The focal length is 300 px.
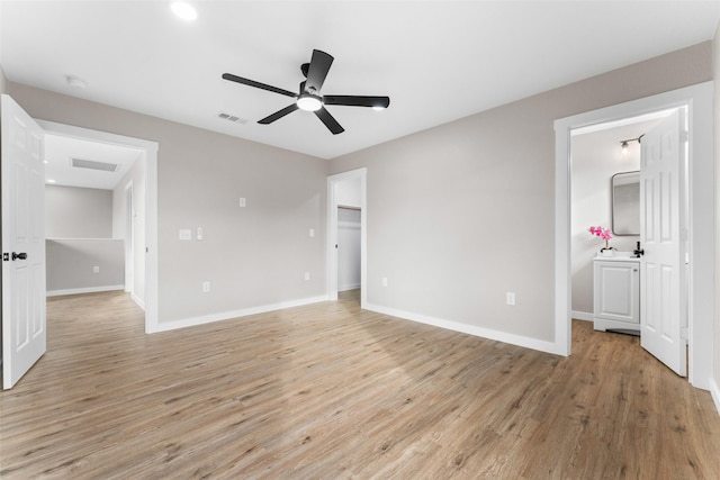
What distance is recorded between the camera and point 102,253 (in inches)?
253

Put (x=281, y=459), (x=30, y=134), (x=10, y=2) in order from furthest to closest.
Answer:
1. (x=30, y=134)
2. (x=10, y=2)
3. (x=281, y=459)

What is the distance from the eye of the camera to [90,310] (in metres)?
4.61

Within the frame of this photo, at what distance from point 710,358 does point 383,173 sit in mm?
3593

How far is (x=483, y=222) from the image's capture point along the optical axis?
331cm

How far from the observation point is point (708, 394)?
2.04 m

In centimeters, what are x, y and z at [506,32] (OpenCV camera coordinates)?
(101, -143, 205)

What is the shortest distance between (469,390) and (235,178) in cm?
376

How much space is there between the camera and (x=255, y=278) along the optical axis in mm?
4348

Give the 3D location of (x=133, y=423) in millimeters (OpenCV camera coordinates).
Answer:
(-1317, 1065, 1739)

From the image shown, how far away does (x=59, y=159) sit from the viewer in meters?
5.21

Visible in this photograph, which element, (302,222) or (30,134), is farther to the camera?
(302,222)

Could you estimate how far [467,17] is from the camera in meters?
1.92

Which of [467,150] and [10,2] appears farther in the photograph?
[467,150]

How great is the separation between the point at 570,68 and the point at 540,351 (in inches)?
98.9

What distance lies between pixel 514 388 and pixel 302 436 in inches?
59.7

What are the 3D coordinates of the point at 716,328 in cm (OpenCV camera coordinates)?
(243, 61, 204)

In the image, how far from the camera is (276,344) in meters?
3.04

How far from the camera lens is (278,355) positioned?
2.75m

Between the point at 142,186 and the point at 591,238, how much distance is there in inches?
262

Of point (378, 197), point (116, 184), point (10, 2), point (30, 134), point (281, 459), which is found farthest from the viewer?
point (116, 184)

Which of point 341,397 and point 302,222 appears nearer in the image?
point 341,397

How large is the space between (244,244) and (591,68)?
4.24 meters
